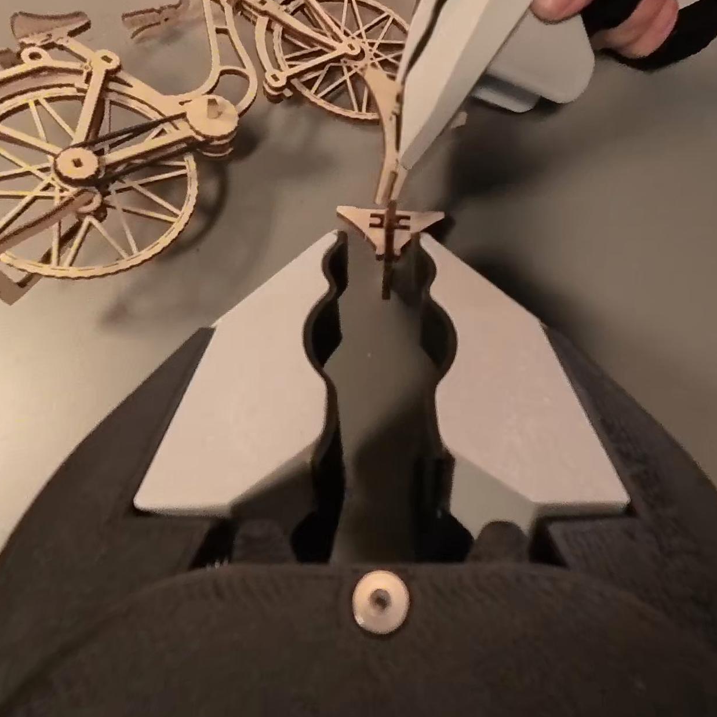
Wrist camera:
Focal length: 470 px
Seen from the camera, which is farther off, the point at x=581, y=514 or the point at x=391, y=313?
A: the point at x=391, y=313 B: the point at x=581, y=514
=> A
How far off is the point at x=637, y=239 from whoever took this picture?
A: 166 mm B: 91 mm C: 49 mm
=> A
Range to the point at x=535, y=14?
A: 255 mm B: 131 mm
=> B
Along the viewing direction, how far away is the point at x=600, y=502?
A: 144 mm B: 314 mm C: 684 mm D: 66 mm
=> D
